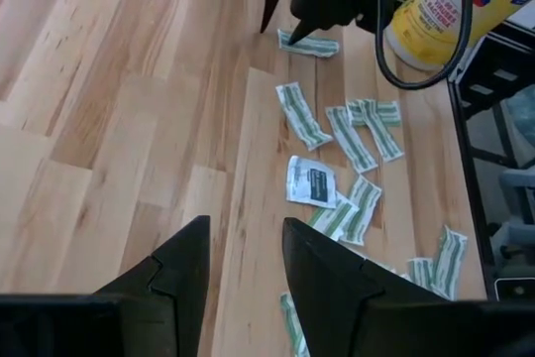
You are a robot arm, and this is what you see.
**Question:** Say whether the green-and-white strip near column 305, row 127 is less than 49 cm from the pincer tips. Return a boolean.
**Answer:** true

